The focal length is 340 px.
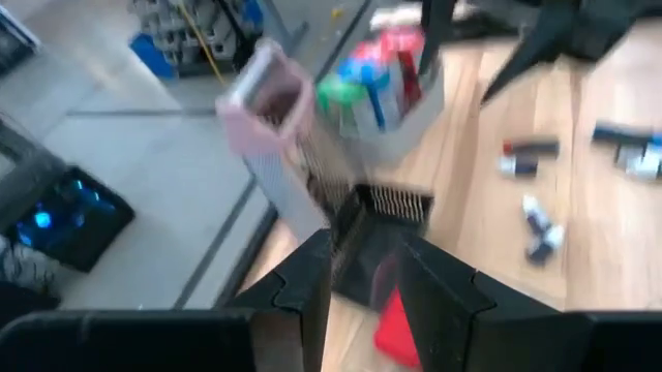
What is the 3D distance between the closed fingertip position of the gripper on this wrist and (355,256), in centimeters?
34.6

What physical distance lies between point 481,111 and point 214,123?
2365mm

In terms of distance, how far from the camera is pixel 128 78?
391.2 centimetres

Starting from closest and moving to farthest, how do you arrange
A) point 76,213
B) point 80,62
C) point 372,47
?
point 372,47, point 76,213, point 80,62

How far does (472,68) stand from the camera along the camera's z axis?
1.944ft

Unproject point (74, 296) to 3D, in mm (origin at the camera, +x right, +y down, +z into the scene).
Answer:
(-1501, 620, 1920)

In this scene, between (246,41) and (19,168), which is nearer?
(19,168)

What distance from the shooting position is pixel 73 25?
5.147 meters

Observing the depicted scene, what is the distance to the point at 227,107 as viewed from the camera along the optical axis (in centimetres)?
31.8

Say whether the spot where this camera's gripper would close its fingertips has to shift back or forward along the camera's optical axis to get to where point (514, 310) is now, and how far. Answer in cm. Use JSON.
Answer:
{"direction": "back", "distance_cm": 5.2}

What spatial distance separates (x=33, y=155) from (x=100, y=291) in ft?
3.100

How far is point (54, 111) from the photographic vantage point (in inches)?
161.67

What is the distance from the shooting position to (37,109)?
4.377 metres

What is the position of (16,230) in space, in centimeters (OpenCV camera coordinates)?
(-167.5, 22.0, 174.7)

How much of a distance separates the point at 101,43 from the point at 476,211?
20.862ft

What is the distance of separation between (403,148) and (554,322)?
19.34 inches

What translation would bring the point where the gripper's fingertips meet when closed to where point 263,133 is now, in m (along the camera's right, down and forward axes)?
(-0.080, -0.074, 0.224)

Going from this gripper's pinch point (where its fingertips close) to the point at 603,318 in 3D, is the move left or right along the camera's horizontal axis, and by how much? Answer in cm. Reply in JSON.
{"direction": "right", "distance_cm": 1.8}

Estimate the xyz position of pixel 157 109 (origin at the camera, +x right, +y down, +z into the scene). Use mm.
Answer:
(-1645, -750, 3109)

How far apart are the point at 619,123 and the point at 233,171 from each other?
1968mm

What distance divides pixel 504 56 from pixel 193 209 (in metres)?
1.877

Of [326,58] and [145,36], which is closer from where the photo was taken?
[326,58]

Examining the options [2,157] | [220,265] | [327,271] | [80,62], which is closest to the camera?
[327,271]

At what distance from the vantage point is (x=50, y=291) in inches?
78.84

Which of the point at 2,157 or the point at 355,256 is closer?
the point at 355,256

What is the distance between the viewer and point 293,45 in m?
2.885

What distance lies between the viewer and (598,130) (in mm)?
414
